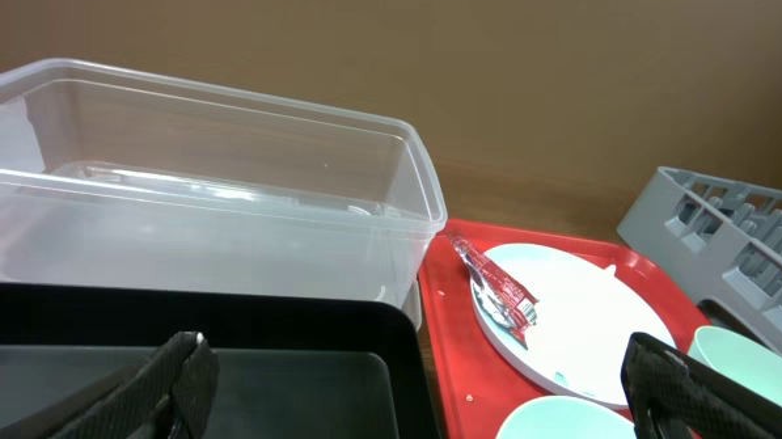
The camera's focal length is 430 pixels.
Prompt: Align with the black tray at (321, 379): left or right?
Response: My answer: left.

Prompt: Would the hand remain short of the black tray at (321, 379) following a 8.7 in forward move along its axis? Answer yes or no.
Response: No.

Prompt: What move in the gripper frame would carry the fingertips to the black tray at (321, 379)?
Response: You'd move 2.5 in left, 6.0 in down and 5.0 in forward.

